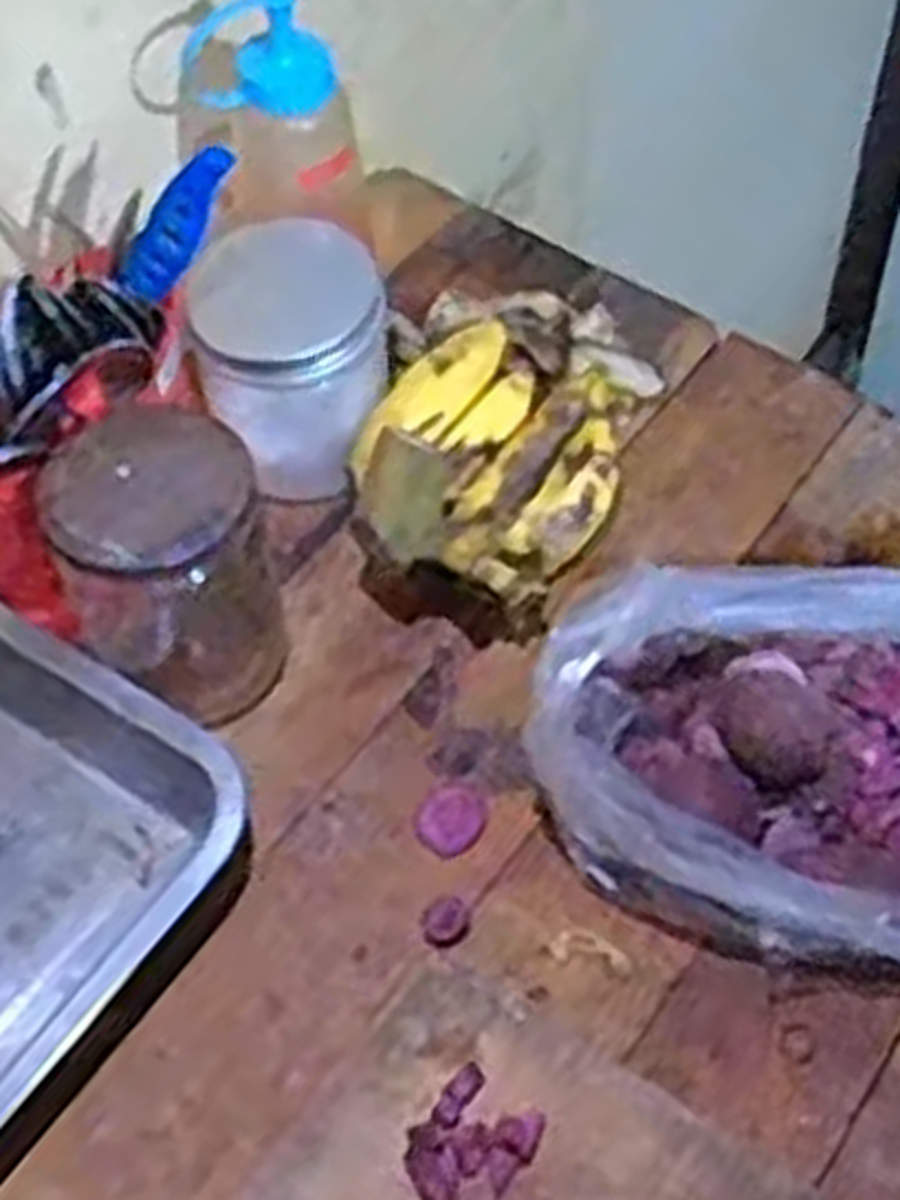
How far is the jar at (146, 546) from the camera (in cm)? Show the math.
Opposite edges: (118, 405), (226, 724)
True size: about 14.1 cm
Apparent size = sqrt((226 - 118)^2 + (724 - 405)^2) = 337 px
Focal length: about 1640 px
Depth = focal length * true size / apparent size = 1640 * 14.1 / 337 = 68.6 cm
